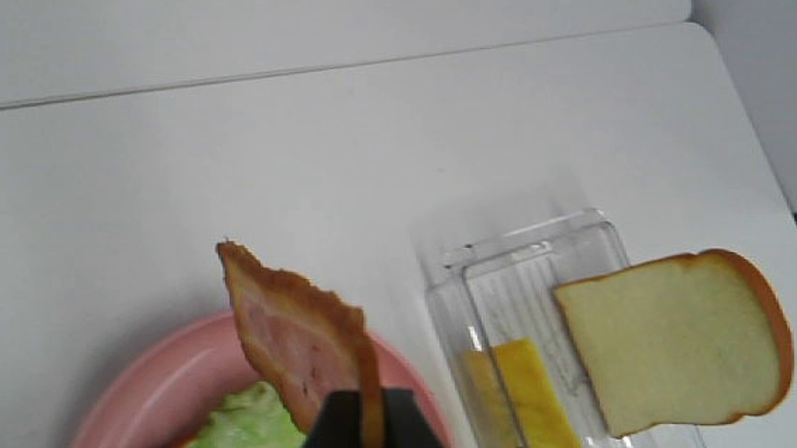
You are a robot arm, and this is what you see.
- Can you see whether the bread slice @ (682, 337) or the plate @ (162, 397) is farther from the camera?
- Looking at the bread slice @ (682, 337) and the plate @ (162, 397), the one further back is the bread slice.
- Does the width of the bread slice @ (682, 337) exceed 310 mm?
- no
